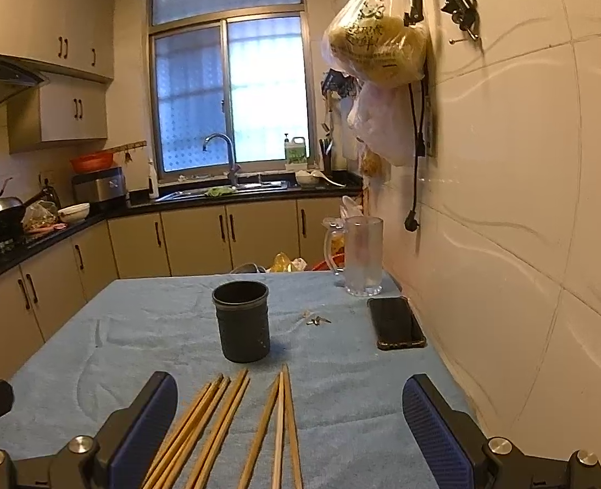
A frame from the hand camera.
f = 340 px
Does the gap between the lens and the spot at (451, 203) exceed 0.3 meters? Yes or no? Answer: Yes
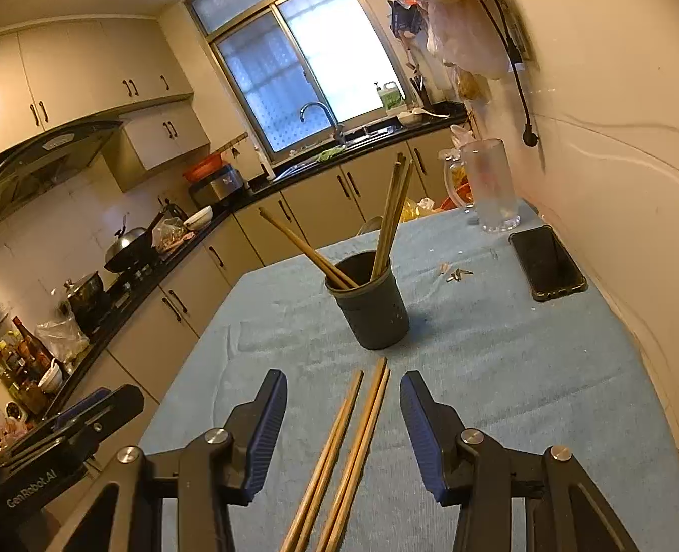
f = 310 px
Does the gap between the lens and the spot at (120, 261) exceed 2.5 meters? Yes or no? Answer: No
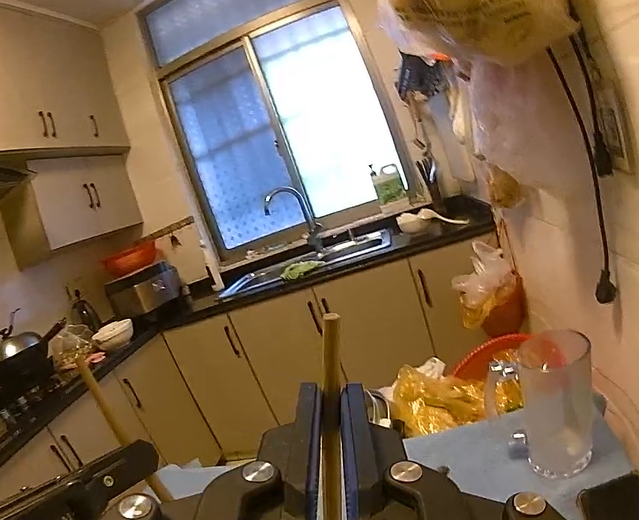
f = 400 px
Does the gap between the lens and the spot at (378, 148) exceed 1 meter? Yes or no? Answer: Yes
